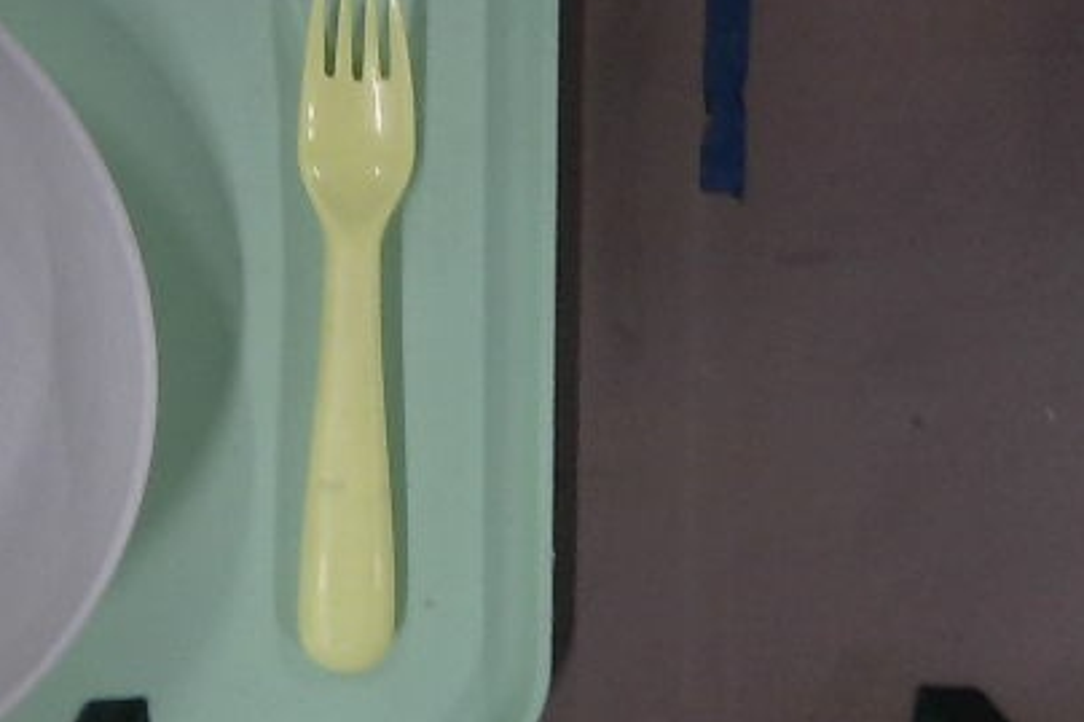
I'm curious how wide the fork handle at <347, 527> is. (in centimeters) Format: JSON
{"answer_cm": 1.8}
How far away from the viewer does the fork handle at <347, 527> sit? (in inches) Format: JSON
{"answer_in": 11.1}
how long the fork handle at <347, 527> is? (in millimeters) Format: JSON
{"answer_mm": 102}
